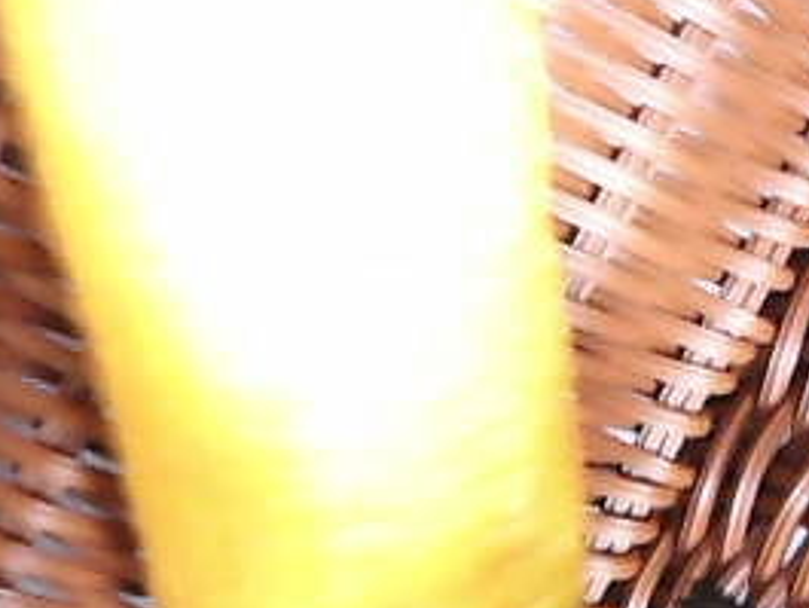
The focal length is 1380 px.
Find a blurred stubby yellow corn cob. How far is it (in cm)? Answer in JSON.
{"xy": [319, 380], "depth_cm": 13.2}
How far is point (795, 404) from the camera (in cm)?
19.1
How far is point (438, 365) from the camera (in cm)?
13.4
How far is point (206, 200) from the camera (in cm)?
12.7
